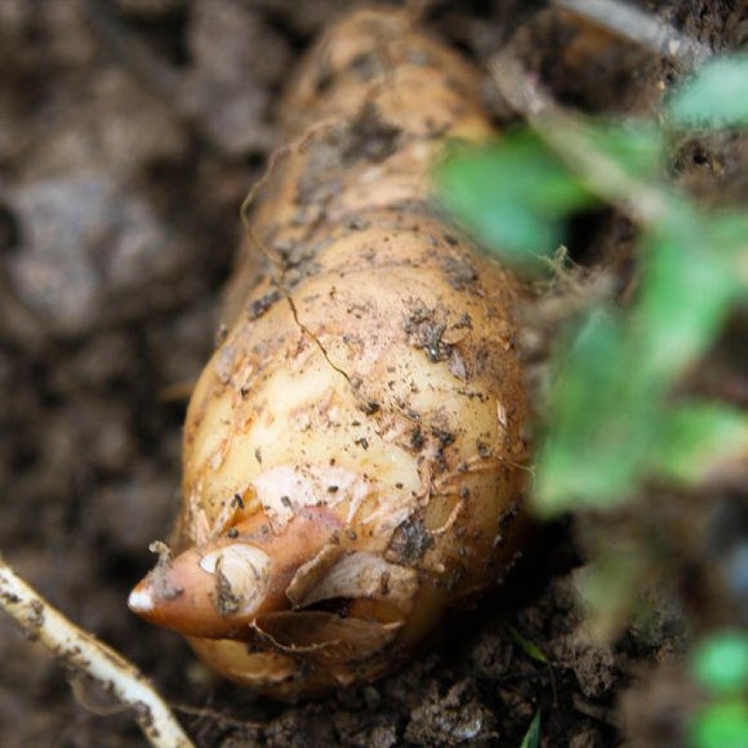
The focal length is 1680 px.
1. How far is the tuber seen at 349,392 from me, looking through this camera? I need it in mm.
271
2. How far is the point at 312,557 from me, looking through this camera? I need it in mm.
262
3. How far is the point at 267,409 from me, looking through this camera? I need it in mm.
275
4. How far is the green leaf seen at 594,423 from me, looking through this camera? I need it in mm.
189
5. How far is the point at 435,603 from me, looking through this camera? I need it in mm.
273
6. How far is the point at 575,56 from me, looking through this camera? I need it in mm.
344
